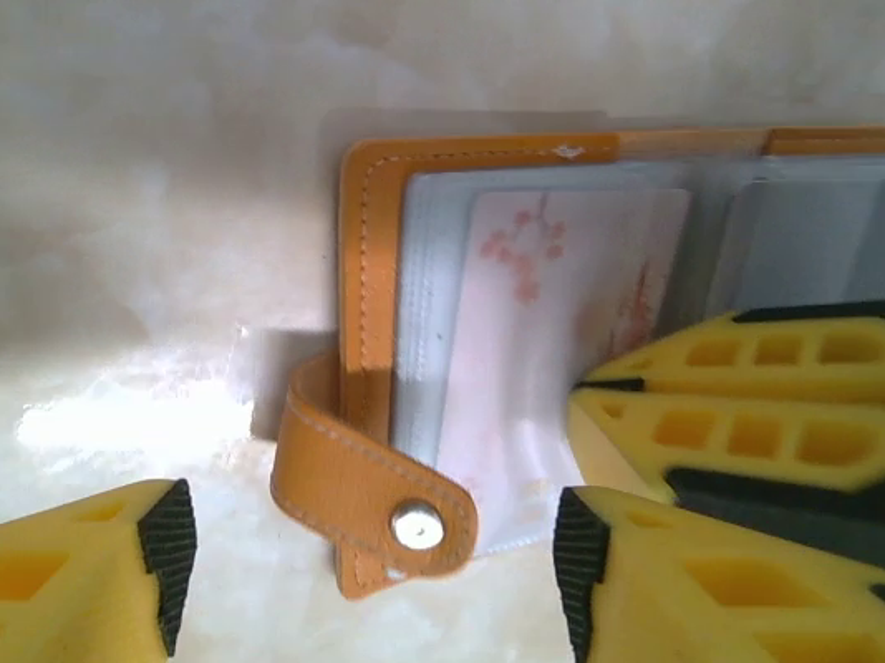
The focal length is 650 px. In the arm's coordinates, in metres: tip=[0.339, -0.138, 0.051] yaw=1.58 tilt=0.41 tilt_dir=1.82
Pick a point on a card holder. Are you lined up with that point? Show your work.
Card holder: at (398, 519)
Where the gripper would land: (320, 426)
Error right in the picture ≈ 0.012 m
Error up in the picture ≈ -0.017 m
Picture right, in the arm's axes = (cos(yaw), sin(yaw)) = (cos(1.58), sin(1.58)) = (-0.009, 1.000)
Picture up, in the arm's axes = (-sin(yaw), cos(yaw)) = (-1.000, -0.009)
Move = error right × picture right + error up × picture up = 0.012 × (-0.009, 1.000) + (-0.017) × (-1.000, -0.009) = (0.017, 0.012) m
Target = tip + move = (0.339, -0.138) + (0.017, 0.012) = (0.356, -0.126) m
Distance to move = √(0.017² + 0.012²) = 0.021 m
Lined up (within 0.02 m)? 0.021 ≥ 0.02, so no
